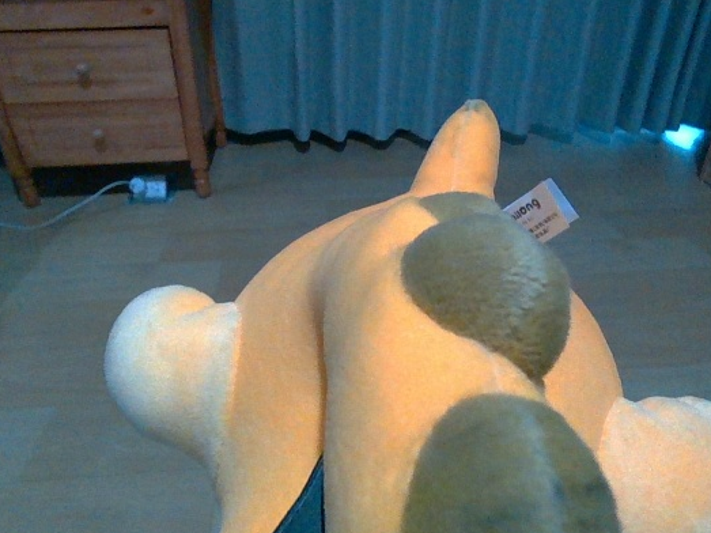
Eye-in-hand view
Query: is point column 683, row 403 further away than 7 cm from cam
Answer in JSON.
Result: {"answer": true}
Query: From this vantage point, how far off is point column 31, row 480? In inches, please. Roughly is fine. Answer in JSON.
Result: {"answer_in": 27}
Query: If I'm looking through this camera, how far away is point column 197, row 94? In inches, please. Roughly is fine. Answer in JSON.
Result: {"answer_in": 45}
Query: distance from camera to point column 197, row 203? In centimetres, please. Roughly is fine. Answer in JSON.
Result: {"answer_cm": 131}
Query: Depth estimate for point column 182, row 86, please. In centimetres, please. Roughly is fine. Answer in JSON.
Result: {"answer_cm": 111}
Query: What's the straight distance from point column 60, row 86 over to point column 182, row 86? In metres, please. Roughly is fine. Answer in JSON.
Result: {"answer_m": 0.25}
